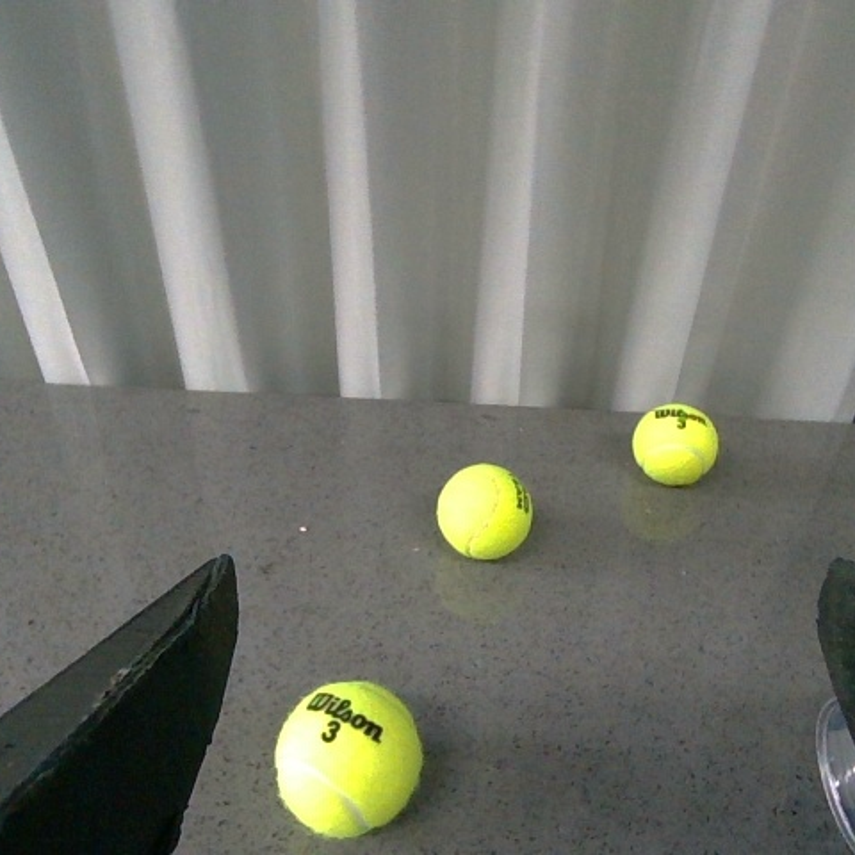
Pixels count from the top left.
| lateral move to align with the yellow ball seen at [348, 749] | 57 millimetres left |
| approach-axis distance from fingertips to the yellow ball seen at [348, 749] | 124 millimetres |
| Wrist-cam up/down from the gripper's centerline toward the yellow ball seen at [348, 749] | Down |
